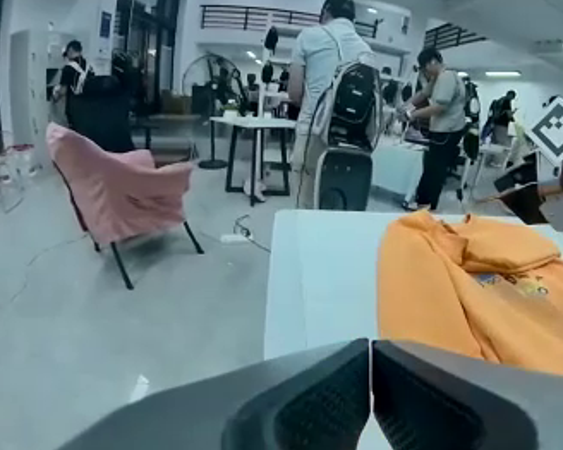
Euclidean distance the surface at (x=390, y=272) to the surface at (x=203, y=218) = 2.1 metres
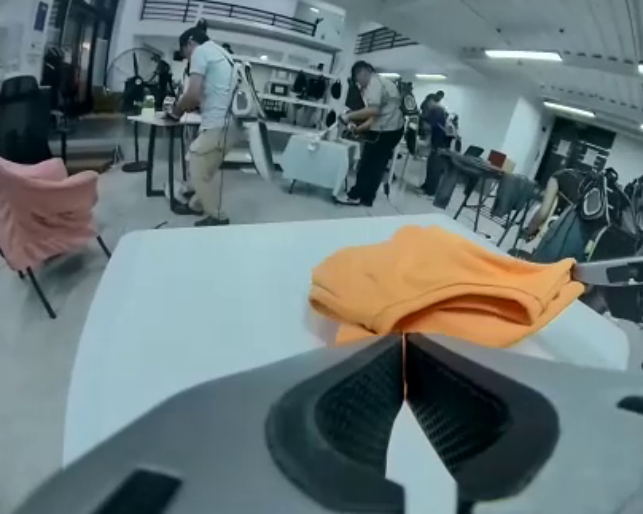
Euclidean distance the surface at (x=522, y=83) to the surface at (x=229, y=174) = 5.7 metres
